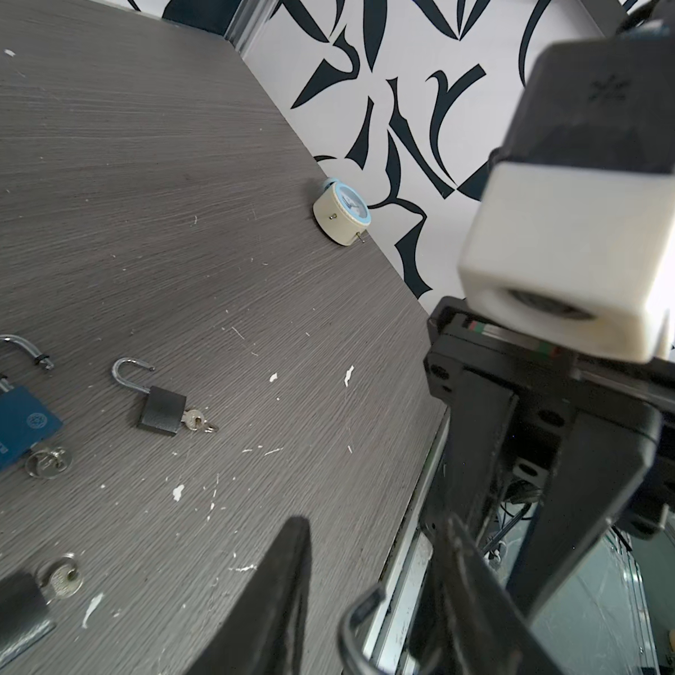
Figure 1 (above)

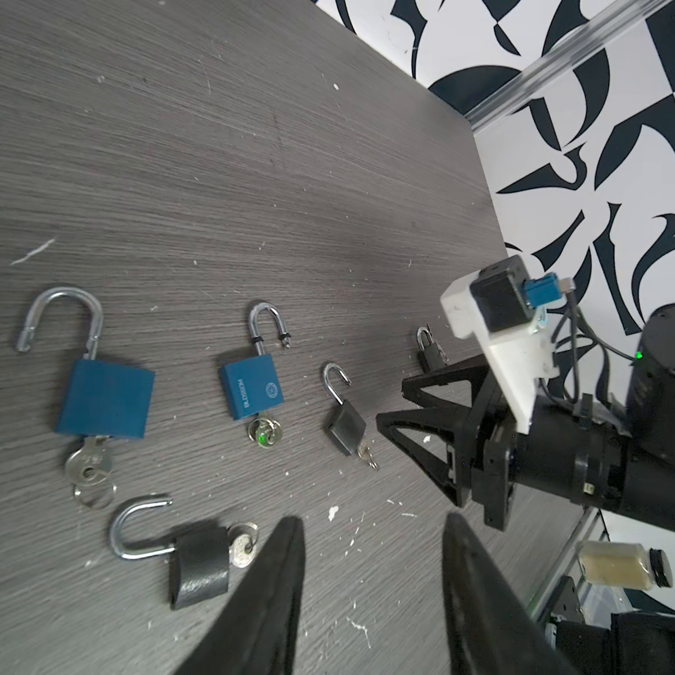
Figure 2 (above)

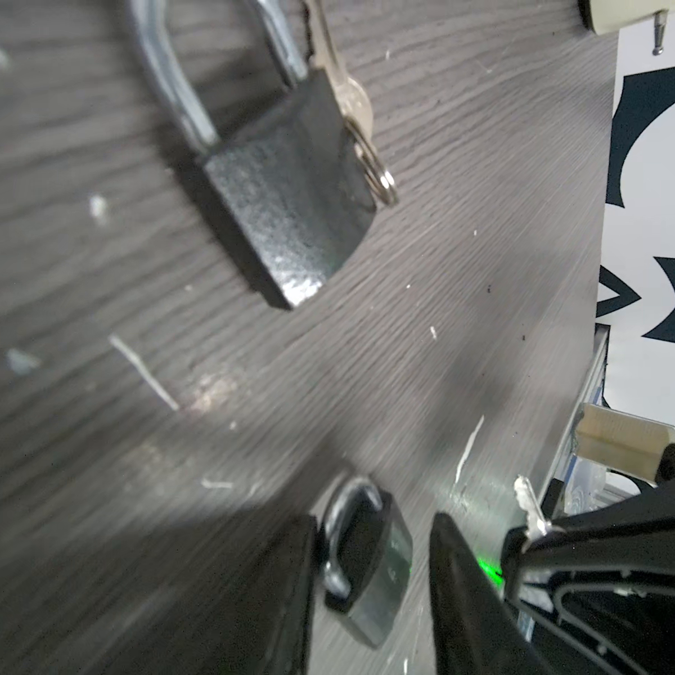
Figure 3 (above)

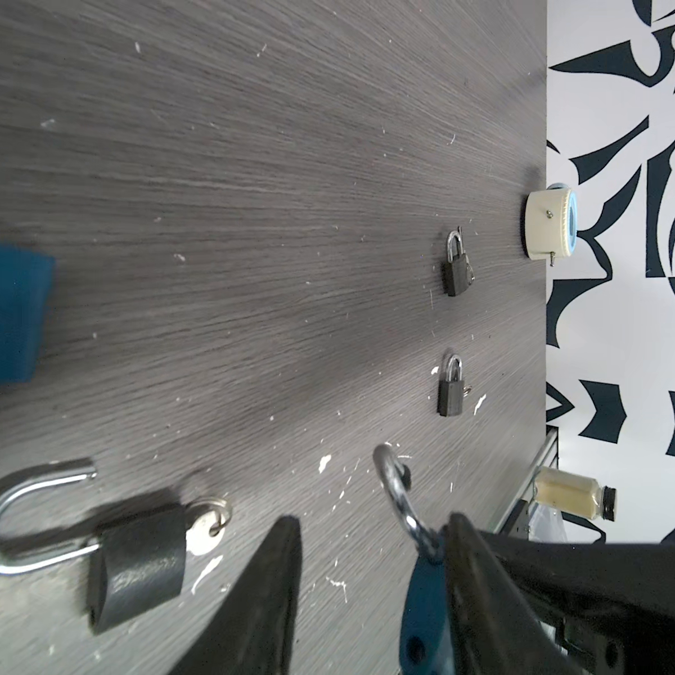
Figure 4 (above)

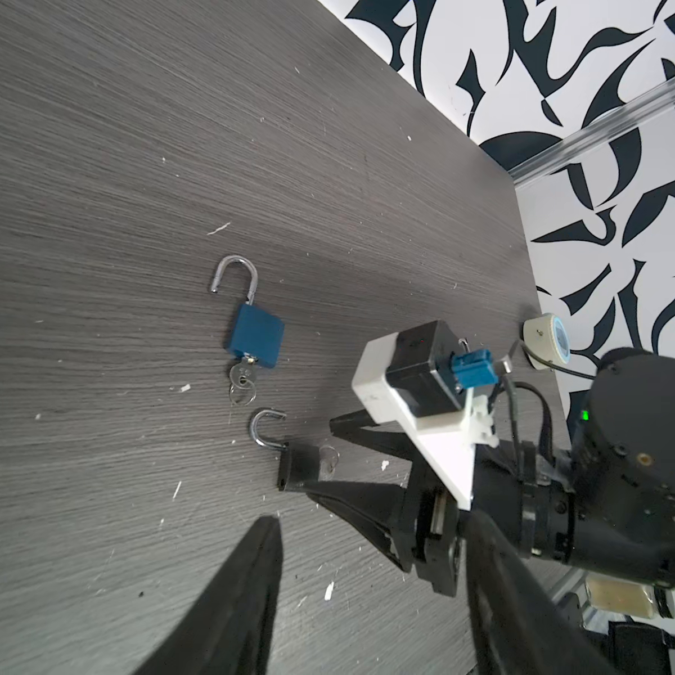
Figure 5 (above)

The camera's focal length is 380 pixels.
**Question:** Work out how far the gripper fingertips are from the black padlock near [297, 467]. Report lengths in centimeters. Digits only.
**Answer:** 19.7

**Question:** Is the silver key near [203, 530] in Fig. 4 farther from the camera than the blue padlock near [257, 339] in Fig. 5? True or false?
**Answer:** False

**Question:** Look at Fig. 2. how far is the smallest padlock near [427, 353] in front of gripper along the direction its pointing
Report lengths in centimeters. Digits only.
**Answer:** 29.8

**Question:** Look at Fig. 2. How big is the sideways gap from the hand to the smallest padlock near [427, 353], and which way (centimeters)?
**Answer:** right 7.0

